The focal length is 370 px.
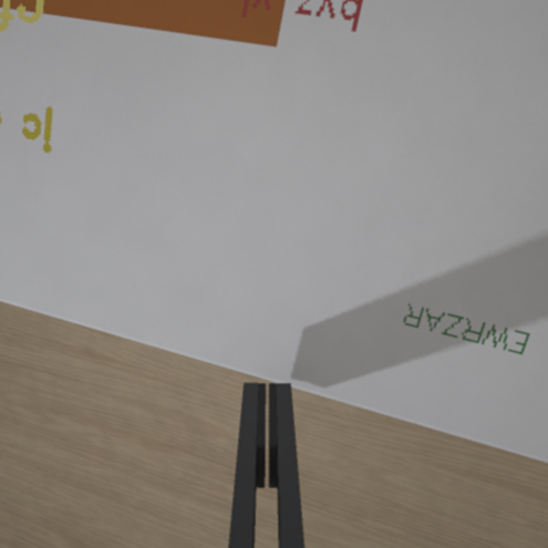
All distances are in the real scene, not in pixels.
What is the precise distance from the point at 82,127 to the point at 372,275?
90 mm

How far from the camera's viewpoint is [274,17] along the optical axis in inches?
3.49

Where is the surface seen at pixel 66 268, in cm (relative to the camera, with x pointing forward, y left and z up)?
(11.3, 6.4, 0.2)

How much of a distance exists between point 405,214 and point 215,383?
40.31 inches

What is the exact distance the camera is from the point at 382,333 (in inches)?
3.90

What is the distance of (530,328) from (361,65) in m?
0.075

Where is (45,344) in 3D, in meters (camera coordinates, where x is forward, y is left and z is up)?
(1.126, 0.695, -0.215)

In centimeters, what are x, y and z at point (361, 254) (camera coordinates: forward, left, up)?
(9.6, -2.3, 0.5)

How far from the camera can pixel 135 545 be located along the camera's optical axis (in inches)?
47.56

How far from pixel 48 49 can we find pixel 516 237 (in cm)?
13.3

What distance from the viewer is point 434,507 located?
0.997 meters

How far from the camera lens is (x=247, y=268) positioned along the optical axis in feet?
0.336

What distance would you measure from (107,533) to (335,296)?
1499mm

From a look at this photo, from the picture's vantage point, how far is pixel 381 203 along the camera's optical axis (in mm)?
93

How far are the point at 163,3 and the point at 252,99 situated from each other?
0.034 meters

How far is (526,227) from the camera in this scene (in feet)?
0.289

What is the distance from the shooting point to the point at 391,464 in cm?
99.6

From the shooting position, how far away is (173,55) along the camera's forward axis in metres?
0.095
